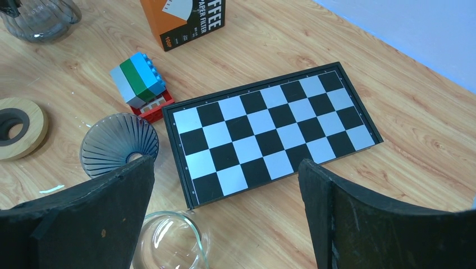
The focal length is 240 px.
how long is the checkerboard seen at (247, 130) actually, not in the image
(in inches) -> Looks like 12.3 inches.
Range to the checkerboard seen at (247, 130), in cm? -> Close to 36.7 centimetres.
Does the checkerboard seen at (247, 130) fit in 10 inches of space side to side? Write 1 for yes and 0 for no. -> 1
